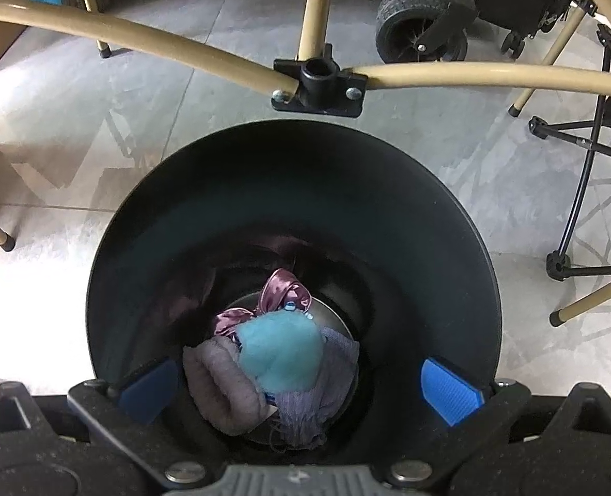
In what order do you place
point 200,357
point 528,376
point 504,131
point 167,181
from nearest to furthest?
point 167,181 < point 200,357 < point 528,376 < point 504,131

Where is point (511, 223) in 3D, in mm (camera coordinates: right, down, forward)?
(328, -41, 555)

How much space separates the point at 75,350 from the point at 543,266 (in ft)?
2.247

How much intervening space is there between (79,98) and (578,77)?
2.351 ft

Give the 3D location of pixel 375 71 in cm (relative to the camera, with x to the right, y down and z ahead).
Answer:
(3.7, -9.4, 18.8)

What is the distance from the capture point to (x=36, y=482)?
0.145ft

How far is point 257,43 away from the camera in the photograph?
2.178ft

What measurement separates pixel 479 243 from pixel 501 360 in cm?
34.2

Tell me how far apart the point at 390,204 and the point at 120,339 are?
191mm

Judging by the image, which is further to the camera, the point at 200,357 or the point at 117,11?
the point at 117,11

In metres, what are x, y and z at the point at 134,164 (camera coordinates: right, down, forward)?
(-0.254, -0.127, 0.526)

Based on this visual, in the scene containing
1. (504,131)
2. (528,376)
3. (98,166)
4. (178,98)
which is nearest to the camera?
(528,376)

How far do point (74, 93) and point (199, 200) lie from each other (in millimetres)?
553

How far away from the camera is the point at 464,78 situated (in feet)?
0.578

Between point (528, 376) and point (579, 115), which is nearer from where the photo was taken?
point (528, 376)

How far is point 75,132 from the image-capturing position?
54.2 cm

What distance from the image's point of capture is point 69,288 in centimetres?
44.0

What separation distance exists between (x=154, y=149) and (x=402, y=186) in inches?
17.05

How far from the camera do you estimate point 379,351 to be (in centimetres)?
36.0

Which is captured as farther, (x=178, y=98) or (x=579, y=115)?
(x=579, y=115)

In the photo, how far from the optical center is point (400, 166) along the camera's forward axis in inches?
9.01

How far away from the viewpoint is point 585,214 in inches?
23.41

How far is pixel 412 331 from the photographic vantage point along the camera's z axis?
0.946 feet
